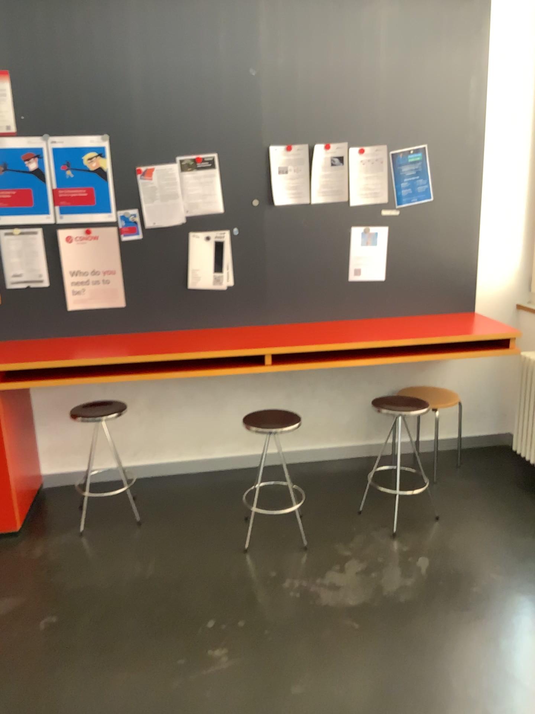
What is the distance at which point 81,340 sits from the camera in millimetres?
3088

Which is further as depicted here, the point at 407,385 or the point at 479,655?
the point at 407,385

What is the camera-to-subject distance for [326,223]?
10.9 ft

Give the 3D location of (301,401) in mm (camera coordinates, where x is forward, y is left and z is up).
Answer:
(3617, -210, -318)

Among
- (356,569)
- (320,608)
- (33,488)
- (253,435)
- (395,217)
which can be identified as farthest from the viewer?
(253,435)

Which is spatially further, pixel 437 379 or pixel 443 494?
pixel 437 379

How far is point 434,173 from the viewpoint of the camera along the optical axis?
10.9 ft

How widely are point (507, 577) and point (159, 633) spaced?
145cm

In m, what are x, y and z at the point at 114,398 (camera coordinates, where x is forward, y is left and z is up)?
(3.46, 0.88, -0.29)

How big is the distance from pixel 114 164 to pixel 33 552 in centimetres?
196

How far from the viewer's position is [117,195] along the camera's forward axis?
10.3 ft

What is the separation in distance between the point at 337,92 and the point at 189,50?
790 millimetres

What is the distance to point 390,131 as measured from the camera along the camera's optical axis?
10.6 ft

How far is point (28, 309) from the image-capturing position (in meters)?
3.19

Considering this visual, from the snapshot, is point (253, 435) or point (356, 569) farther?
point (253, 435)

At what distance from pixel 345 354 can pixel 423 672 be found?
146cm

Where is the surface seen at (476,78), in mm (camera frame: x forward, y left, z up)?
(3232, -1140, 1469)

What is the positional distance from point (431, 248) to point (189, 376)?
158 cm

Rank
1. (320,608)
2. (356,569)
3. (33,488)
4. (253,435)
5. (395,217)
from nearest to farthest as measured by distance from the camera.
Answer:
(320,608) < (356,569) < (33,488) < (395,217) < (253,435)

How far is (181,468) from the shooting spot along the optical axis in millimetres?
3588

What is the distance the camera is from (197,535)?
2922 millimetres

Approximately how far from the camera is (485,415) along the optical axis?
12.5 feet

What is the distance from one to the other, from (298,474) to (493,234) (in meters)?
1.83
